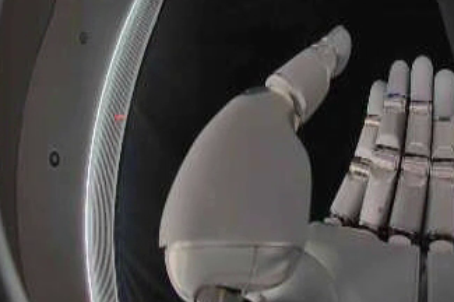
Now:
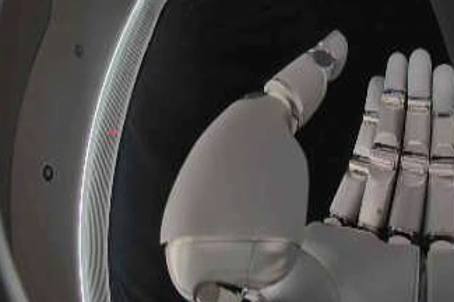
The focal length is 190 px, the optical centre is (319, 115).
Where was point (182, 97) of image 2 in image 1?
[187, 81]
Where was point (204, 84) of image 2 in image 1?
[209, 68]
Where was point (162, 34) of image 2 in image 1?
[166, 19]
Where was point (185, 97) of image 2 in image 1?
[189, 81]
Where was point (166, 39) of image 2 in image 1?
[171, 24]
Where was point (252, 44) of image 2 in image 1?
[256, 27]
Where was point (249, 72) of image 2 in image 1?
[253, 55]
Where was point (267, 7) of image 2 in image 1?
out of view
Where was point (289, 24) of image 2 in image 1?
[294, 8]
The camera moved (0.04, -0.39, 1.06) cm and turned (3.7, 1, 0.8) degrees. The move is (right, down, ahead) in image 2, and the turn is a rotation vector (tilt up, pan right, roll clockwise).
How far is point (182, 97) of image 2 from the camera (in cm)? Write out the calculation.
In image 1: (187, 81)
Lens distortion: too large to triangulate
Depth by eye ≈ 72.6 cm
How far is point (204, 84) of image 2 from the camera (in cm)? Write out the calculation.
In image 1: (209, 68)
Lens distortion: too large to triangulate
Depth by eye ≈ 72.7 cm
